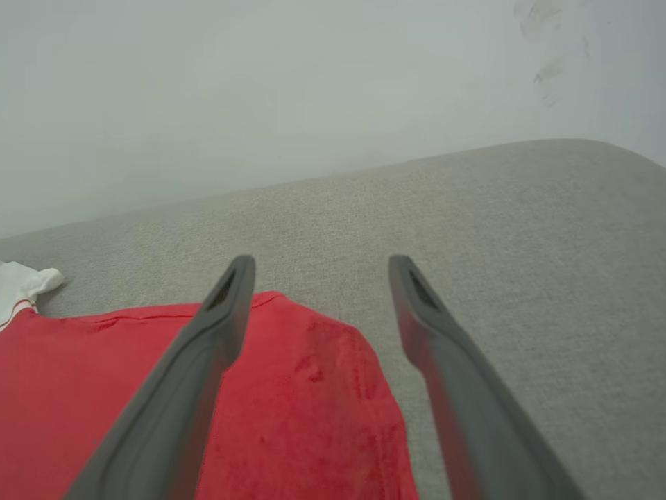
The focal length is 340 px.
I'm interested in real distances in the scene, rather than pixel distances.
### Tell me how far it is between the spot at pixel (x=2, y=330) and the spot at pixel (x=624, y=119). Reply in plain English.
The direct distance between the spot at pixel (x=2, y=330) and the spot at pixel (x=624, y=119) works out to 87 centimetres.

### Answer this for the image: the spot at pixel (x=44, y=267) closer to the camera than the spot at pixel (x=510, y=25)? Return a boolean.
true

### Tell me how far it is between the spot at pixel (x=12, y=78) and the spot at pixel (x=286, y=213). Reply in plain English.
The distance of the spot at pixel (x=12, y=78) from the spot at pixel (x=286, y=213) is about 55 centimetres.

